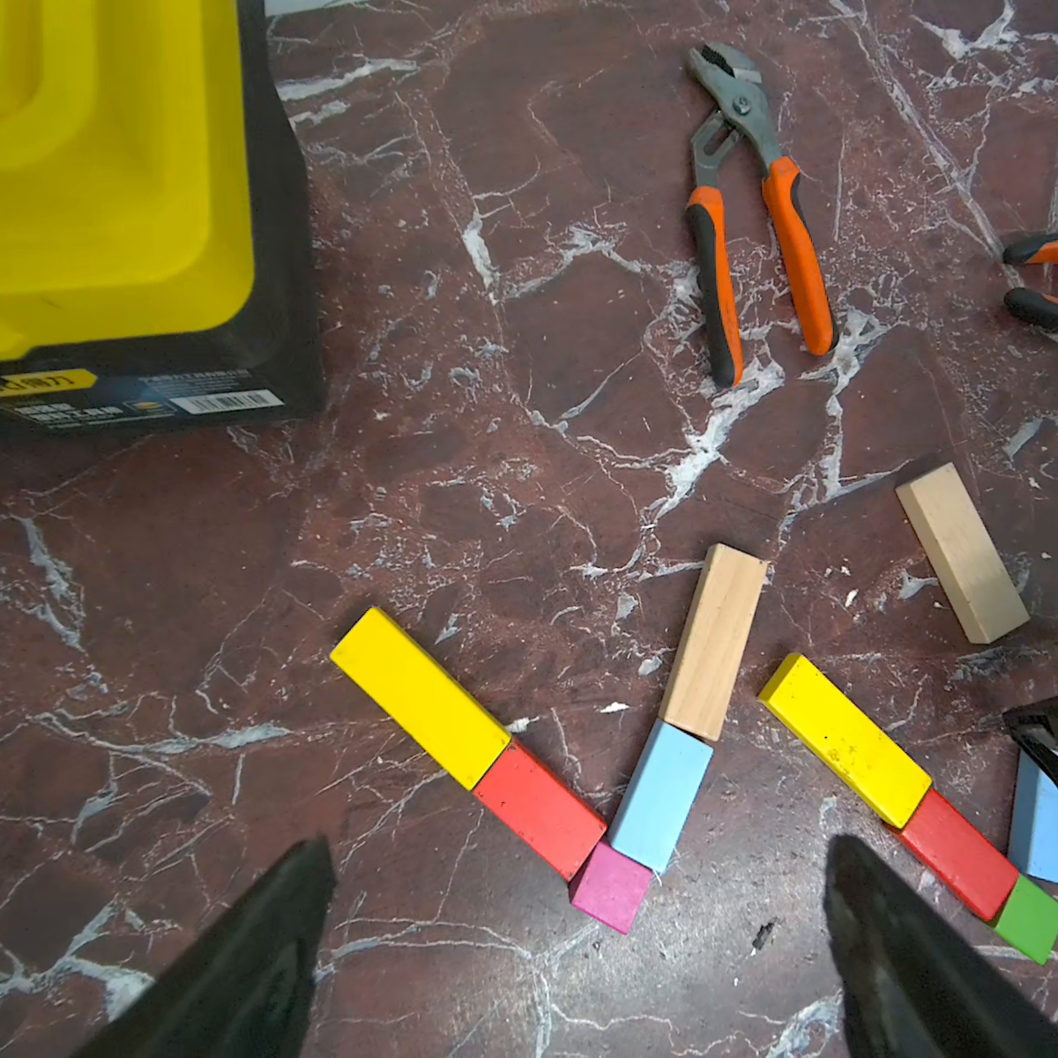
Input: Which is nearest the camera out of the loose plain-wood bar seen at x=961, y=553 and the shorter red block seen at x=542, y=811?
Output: That's the shorter red block.
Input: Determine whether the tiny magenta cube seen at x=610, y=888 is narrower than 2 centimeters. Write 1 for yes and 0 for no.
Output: 0
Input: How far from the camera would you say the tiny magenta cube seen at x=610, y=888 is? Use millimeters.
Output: Roughly 280 millimeters from the viewpoint.
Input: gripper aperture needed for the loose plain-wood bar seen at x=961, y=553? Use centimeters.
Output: 3.5 centimeters or so.
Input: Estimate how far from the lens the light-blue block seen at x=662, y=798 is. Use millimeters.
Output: Roughly 289 millimeters.
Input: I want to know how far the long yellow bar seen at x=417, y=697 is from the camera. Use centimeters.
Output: Roughly 28.3 centimeters from the viewpoint.
